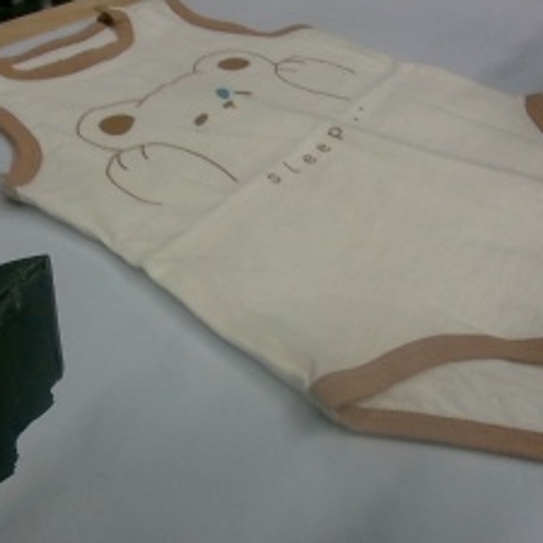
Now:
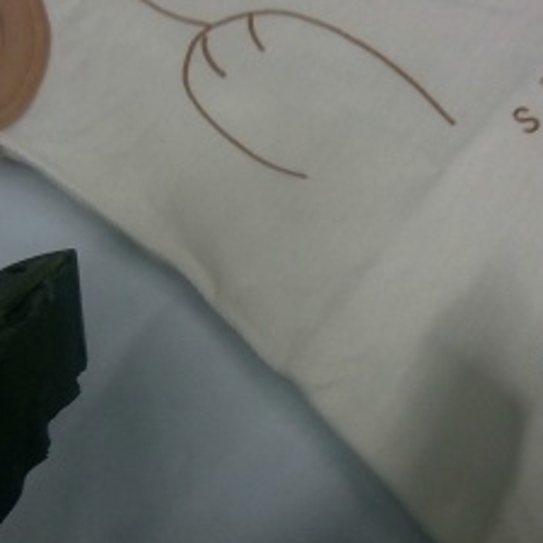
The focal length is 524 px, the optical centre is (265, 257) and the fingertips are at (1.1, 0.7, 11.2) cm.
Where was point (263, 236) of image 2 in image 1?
[137, 224]
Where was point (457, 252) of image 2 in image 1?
[228, 226]
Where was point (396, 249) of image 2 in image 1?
[199, 226]
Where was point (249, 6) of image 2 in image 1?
[143, 142]
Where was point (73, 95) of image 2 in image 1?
[52, 177]
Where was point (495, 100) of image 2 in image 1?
[259, 171]
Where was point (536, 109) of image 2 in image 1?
[280, 174]
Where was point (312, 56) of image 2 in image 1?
[171, 160]
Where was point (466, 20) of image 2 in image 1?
[251, 142]
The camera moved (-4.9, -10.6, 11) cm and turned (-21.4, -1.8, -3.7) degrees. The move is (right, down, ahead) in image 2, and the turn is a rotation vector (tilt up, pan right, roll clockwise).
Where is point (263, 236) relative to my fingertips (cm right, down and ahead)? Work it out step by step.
In image 1: (137, 224)
Lens distortion: small
With the camera's turn undone = (137, 224) rotated by (21.4, 1.8, 3.7) degrees = (152, 5)
Parallax in y = 5 - 236 = -231 px
Pixels from centre = 5 - 257 = -252 px
Depth = (focal length * move down - pixels from centre * move ahead) / parallax = (524 * (-10.6) - (-252) * 11) / (-231) = (-5554.4 - (-2772)) / (-231) = -2782.4 / (-231) = 12.0 cm
Right of the camera = (x - centre x) * depth / focal length = (263 - 265) * 12.0 / 524 = 0.0 cm
Down from the camera = (y - centre y) * depth / focal length = (236 - 257) * 12.0 / 524 = -0.5 cm
Offset = (right, down, depth) - fingertips = (0.0, -0.5, 12.0) - (1.1, 0.7, 11.2) = (-1.1, -1.2, 0.8) cm
Is that point where the fingertips would close? maybe
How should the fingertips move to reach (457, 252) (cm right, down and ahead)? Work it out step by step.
In image 1: (228, 226)
Lens distortion: small
With the camera's turn undone = (228, 226) rotated by (21.4, 1.8, 3.7) degrees = (251, 13)
Parallax in y = 13 - 252 = -239 px
Pixels from centre = 13 - 257 = -244 px
Depth = (focal length * move down - pixels from centre * move ahead) / parallax = (524 * (-10.6) - (-244) * 11) / (-239) = (-5554.4 - (-2684)) / (-239) = -2870.4 / (-239) = 12.0 cm
Right of the camera = (x - centre x) * depth / focal length = (457 - 265) * 12.0 / 524 = 4.4 cm
Down from the camera = (y - centre y) * depth / focal length = (252 - 257) * 12.0 / 524 = -0.1 cm
Offset = (right, down, depth) - fingertips = (4.4, -0.1, 12.0) - (1.1, 0.7, 11.2) = (3.3, -0.8, 0.8) cm
Is that point where the fingertips would close? maybe
